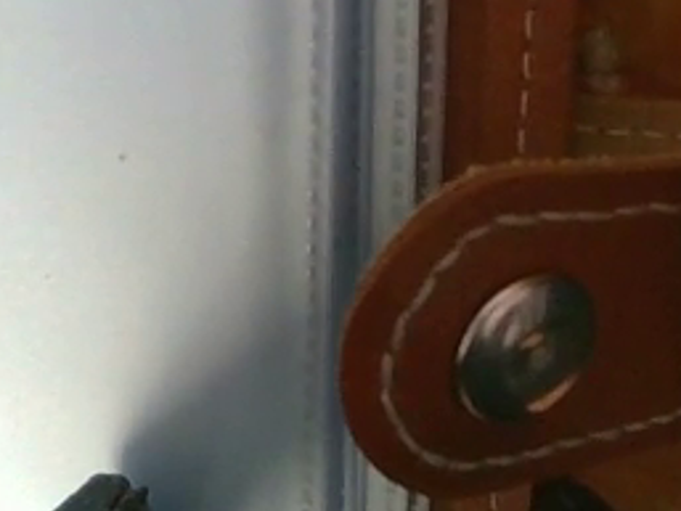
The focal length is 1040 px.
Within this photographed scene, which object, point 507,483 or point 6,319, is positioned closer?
point 507,483

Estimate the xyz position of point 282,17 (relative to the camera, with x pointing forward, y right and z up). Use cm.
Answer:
(7.3, -0.4, 1.7)

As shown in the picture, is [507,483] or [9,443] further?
[9,443]

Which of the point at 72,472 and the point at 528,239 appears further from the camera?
the point at 72,472

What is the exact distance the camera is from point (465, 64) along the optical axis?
0.076m

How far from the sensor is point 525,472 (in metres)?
0.073

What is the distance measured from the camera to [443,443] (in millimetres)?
69

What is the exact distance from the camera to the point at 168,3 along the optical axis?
0.076 metres

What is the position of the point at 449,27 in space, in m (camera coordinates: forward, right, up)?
(0.075, 0.008, 0.017)

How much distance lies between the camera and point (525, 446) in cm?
7.2

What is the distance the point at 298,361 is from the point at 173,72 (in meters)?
0.025

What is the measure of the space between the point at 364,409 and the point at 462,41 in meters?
0.028

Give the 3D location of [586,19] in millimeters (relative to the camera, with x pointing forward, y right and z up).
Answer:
(81, 20, 19)

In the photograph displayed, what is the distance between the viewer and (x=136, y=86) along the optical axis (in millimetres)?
79

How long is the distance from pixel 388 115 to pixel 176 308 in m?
0.024

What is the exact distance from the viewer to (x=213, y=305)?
85mm

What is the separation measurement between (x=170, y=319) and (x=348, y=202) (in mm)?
19

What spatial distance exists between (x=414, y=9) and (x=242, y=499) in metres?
0.044

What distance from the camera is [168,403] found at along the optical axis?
90mm

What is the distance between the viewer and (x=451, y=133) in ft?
0.257
